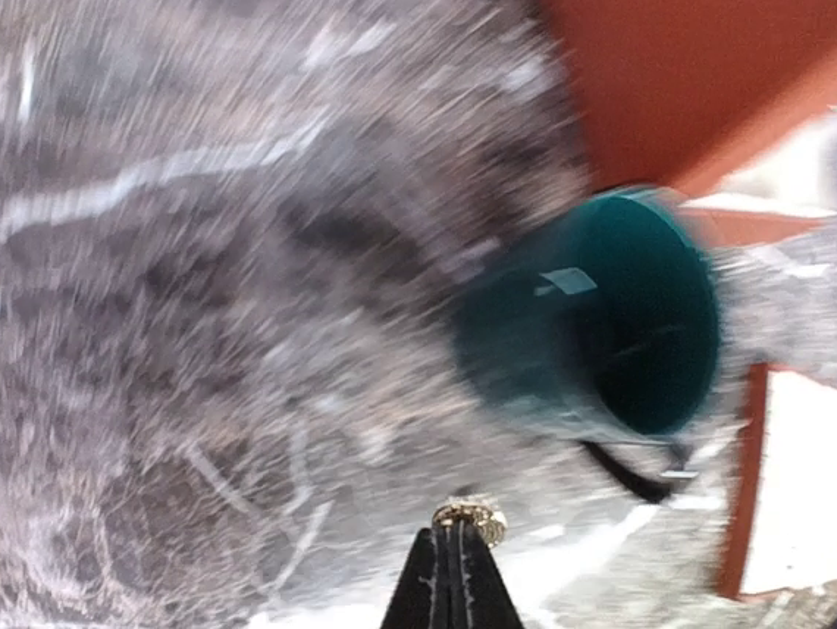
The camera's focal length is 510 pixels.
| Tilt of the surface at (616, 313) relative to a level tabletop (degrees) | 85 |
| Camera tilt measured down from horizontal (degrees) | 69 |
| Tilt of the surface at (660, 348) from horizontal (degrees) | 87 |
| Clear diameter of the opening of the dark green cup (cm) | 8 |
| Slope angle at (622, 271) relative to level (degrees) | 90 |
